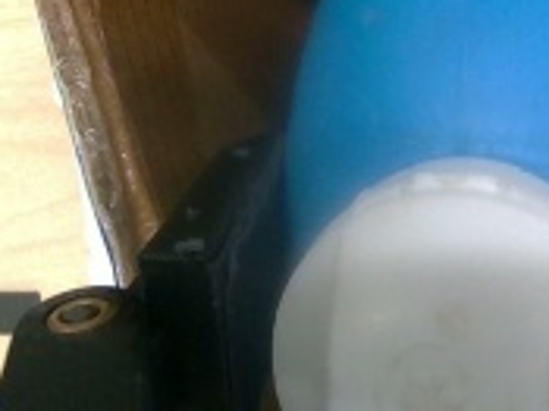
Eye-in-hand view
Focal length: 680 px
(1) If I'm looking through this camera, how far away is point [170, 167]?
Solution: Approximately 4 in
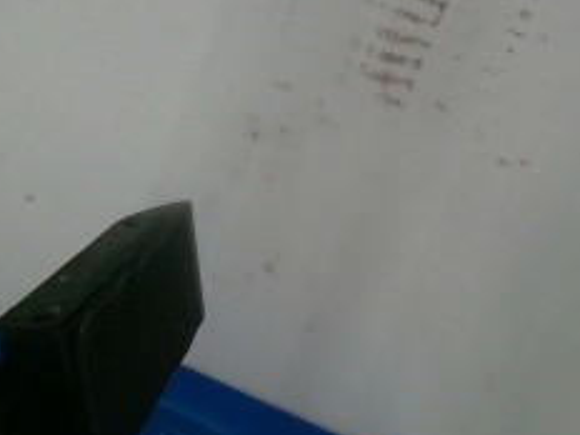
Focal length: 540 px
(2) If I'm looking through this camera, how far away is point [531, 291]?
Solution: Approximately 11 in
